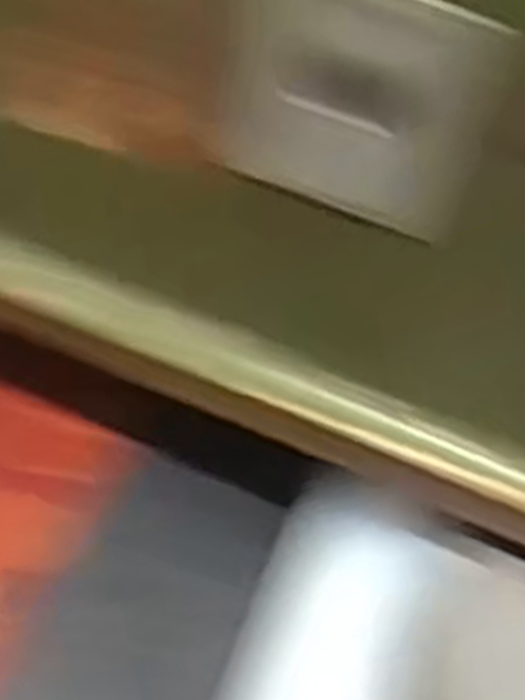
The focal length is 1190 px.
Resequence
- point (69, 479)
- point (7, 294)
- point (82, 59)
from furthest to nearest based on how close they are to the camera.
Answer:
1. point (69, 479)
2. point (7, 294)
3. point (82, 59)

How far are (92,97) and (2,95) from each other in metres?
0.04

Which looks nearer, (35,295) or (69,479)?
(35,295)

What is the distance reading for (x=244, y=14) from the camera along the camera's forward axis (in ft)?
1.28

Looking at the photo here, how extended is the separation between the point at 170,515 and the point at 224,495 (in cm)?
2.7

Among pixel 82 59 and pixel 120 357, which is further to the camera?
pixel 120 357

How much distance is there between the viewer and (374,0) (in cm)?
37.1

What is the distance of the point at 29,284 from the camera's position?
51.3cm

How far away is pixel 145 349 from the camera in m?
0.51

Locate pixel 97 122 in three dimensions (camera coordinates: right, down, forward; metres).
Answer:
(-0.063, -0.085, 0.457)

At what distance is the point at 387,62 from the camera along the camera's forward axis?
384 millimetres

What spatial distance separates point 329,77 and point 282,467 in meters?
0.22

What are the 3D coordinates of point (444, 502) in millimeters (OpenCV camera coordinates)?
(79, 67, 530)

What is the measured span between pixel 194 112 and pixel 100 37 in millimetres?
43

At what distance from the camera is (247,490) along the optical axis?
564mm

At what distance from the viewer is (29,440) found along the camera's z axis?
578mm

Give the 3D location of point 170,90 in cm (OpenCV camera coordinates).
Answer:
(-3.3, -9.1, 43.0)

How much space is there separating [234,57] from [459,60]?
0.07m

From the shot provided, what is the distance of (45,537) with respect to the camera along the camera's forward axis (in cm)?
55.1

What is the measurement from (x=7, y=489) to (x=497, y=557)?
0.23 m

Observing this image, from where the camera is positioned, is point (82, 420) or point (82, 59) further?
point (82, 420)

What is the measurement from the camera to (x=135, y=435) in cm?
58.5

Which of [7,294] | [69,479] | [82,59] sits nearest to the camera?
[82,59]
